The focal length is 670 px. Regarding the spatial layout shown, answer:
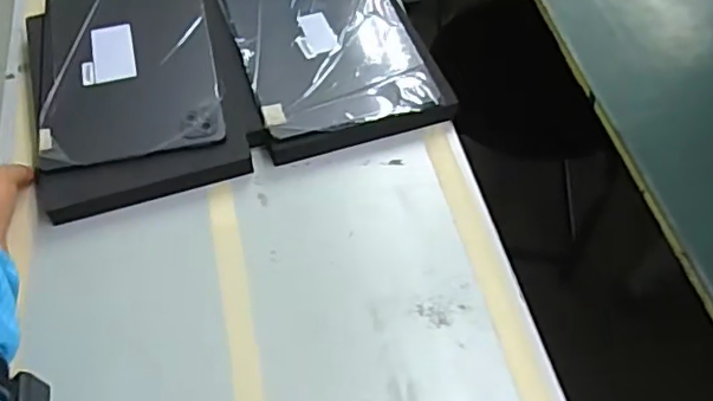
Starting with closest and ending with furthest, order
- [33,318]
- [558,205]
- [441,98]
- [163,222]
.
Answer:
[33,318]
[163,222]
[441,98]
[558,205]

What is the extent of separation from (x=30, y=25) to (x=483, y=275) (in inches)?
20.35

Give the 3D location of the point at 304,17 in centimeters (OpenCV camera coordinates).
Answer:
(-5.4, -18.8, 67.0)

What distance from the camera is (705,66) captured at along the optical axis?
1.803ft

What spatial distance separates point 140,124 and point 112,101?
43 millimetres

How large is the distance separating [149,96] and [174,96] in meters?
0.024

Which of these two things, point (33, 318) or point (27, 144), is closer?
point (33, 318)

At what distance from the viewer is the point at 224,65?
63.1 cm

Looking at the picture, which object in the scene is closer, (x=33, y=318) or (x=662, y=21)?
(x=33, y=318)

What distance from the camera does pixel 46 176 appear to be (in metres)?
0.562

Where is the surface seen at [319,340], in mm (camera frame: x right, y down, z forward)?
(-30, 108, 524)

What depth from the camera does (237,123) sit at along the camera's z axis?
0.601 meters

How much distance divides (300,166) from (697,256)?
0.328 metres

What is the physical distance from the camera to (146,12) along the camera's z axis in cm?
66.2

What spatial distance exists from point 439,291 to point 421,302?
0.059 feet

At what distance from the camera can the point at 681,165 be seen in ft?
1.593

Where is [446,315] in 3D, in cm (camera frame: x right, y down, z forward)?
(7.0, 9.1, 54.3)

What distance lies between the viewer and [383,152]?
0.635m

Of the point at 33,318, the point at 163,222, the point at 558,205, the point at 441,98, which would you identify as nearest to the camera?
the point at 33,318

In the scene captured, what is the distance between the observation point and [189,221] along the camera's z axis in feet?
1.892

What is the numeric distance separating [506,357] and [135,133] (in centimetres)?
36.6

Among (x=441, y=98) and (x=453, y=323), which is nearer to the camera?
(x=453, y=323)

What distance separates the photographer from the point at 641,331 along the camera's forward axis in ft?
3.459
